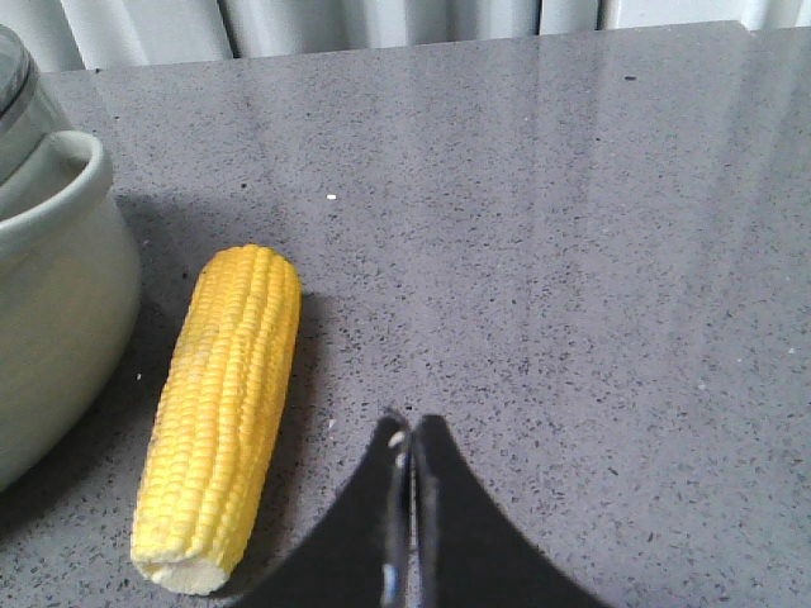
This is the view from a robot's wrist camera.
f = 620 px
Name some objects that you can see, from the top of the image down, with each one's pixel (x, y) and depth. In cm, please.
- gray pot: [70, 275], 25.1 cm
- yellow corn cob: [221, 405], 23.6 cm

